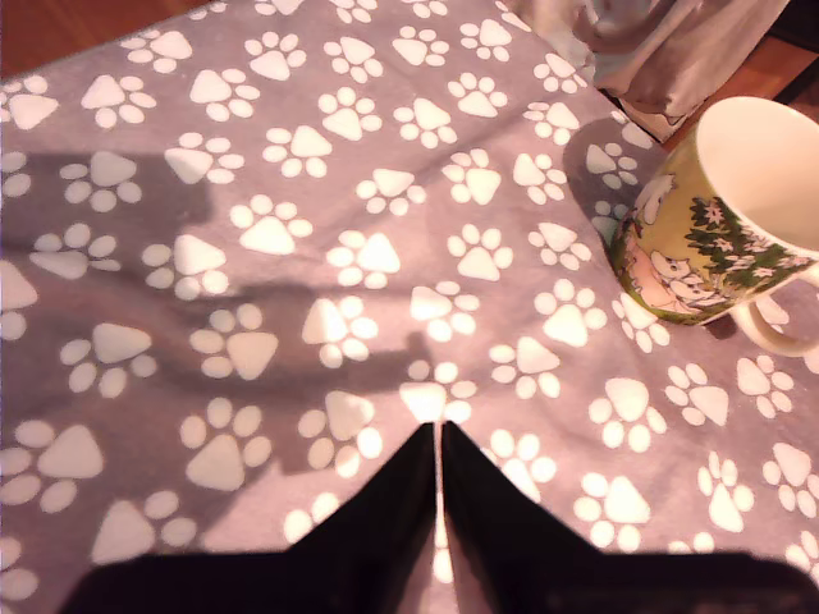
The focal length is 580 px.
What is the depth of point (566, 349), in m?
0.265
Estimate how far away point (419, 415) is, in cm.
23.6
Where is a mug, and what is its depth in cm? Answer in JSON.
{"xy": [721, 229], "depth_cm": 23.1}
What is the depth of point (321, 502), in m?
0.214
